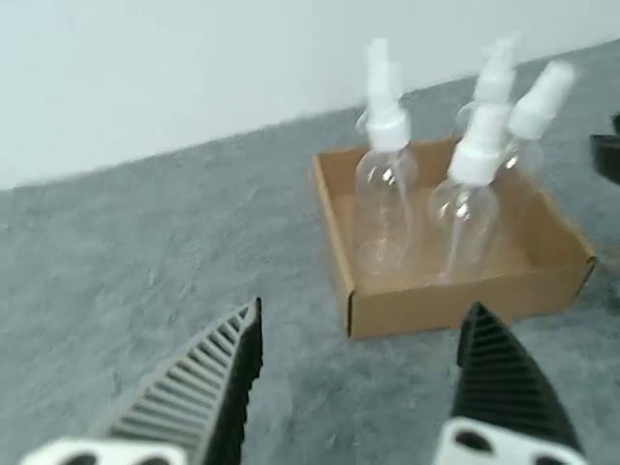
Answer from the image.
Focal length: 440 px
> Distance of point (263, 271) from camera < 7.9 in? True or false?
False
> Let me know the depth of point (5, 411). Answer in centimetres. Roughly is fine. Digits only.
27
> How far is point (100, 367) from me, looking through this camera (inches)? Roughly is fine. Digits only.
11
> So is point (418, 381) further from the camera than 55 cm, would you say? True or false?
False
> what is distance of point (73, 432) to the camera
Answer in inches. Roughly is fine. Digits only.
10
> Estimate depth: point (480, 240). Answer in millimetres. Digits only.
266
